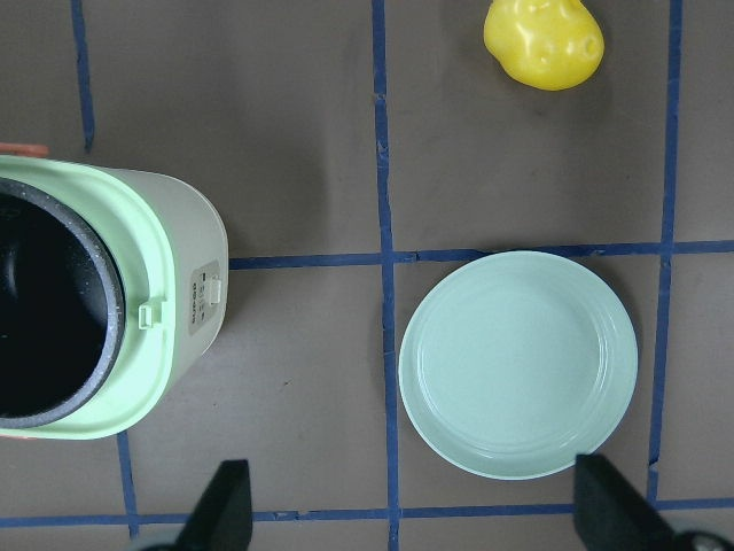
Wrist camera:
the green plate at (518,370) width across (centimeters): 20
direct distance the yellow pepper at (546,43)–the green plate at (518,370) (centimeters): 26
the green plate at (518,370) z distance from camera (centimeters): 46
